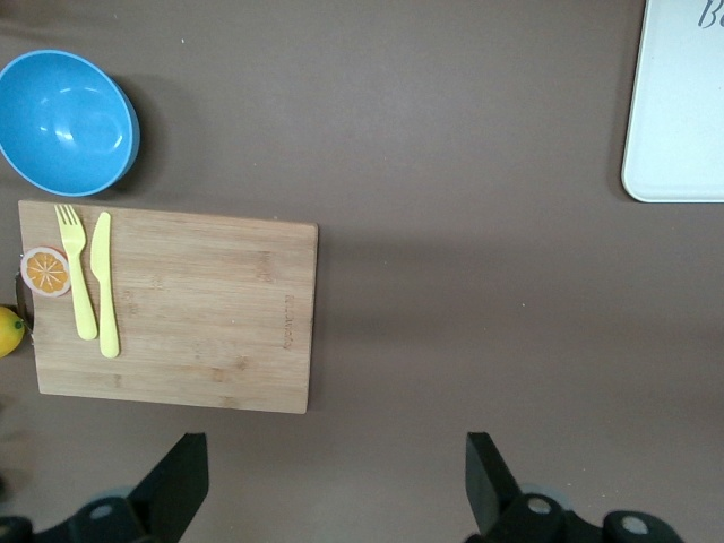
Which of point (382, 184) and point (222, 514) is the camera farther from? point (222, 514)
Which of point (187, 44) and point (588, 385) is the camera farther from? point (588, 385)
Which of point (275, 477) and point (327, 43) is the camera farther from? point (275, 477)
